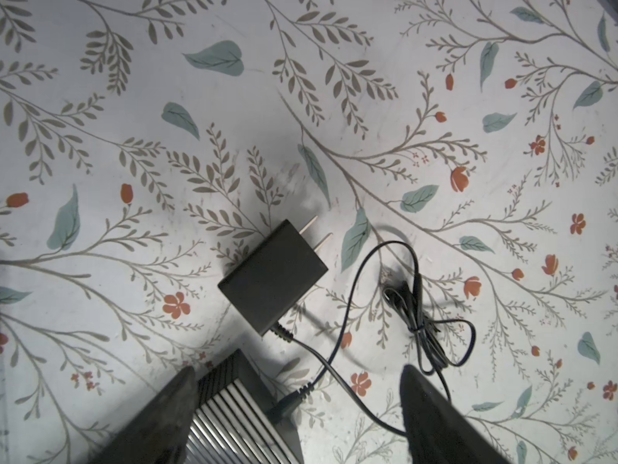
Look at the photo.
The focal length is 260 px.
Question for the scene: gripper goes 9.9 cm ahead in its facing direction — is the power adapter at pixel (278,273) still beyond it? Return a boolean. False
